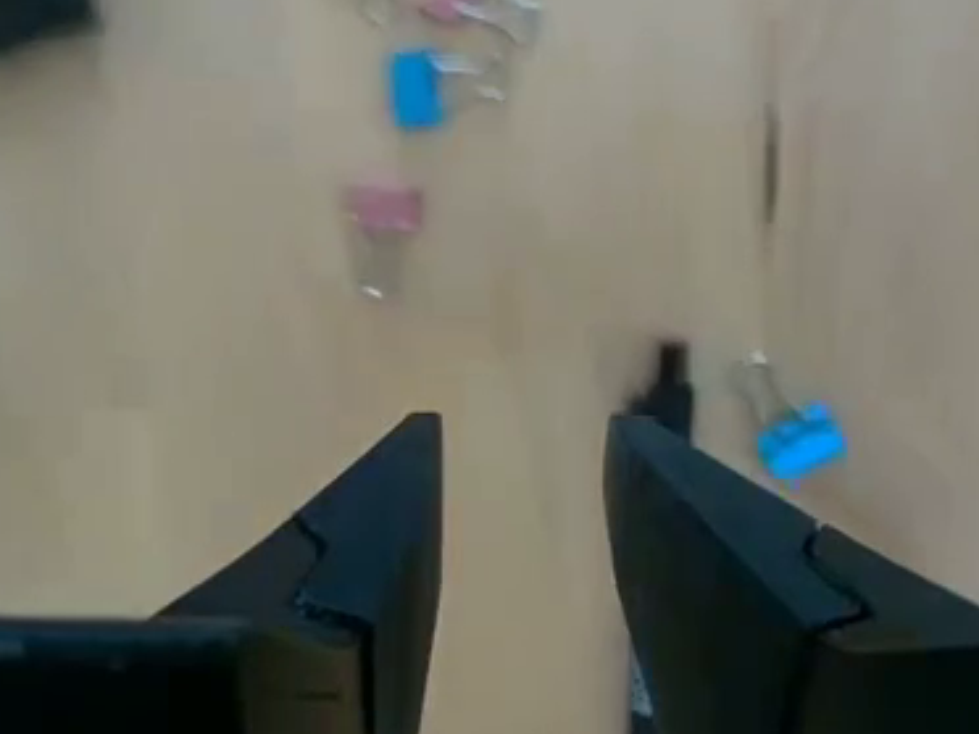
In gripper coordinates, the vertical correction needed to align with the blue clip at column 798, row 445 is 35mm down.
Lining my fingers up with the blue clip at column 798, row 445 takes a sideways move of 70mm to the right.
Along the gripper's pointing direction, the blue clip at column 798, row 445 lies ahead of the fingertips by 66mm.
